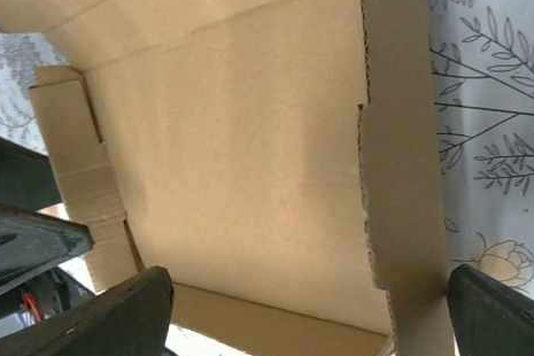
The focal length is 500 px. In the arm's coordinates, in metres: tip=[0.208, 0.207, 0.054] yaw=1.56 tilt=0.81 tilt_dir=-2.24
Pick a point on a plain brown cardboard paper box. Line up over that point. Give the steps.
Plain brown cardboard paper box: pixel (234, 36)
Where the gripper would land: (396, 221)
Error right in the picture ≈ -0.075 m
Error up in the picture ≈ 0.063 m
Picture right, in the arm's axes = (cos(yaw), sin(yaw)) = (cos(1.56), sin(1.56)) = (0.011, 1.000)
Picture up, in the arm's axes = (-sin(yaw), cos(yaw)) = (-1.000, 0.011)
Move = error right · picture right + error up · picture up = -0.075 · (0.011, 1.000) + 0.063 · (-1.000, 0.011) = (-0.064, -0.074) m
Target = tip + move = (0.208, 0.207) + (-0.064, -0.074) = (0.144, 0.133) m
Distance to move = √((-0.064)² + (-0.074)²) = 0.098 m
Already lined up (within 0.02 m)? 0.098 ≥ 0.02, so no
